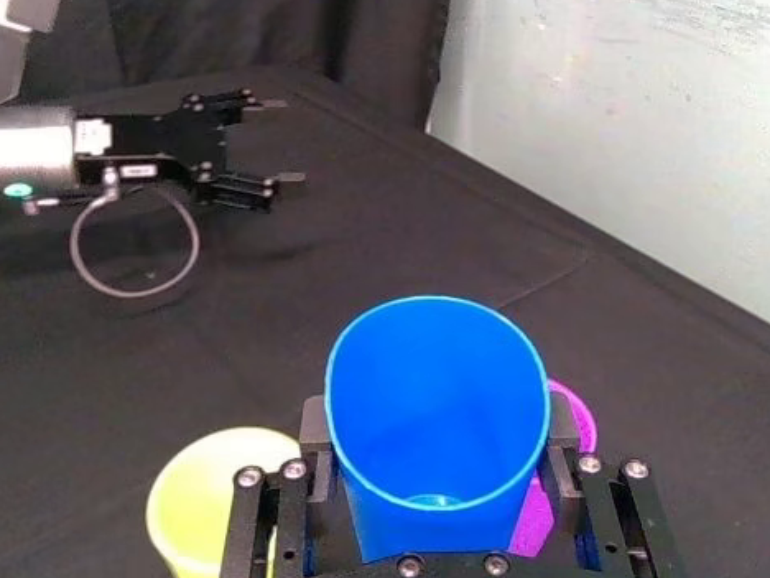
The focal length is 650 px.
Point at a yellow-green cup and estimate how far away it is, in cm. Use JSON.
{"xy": [216, 496], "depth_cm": 27.2}
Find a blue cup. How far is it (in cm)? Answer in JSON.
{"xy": [435, 422], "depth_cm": 20.3}
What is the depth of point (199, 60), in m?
0.87
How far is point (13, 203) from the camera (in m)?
0.57
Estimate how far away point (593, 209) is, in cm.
93.4
